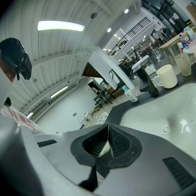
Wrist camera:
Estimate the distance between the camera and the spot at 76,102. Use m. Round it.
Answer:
It's about 4.2 m away.
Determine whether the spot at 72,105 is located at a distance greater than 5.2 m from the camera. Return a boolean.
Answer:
false
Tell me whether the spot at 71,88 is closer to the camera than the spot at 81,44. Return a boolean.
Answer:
false
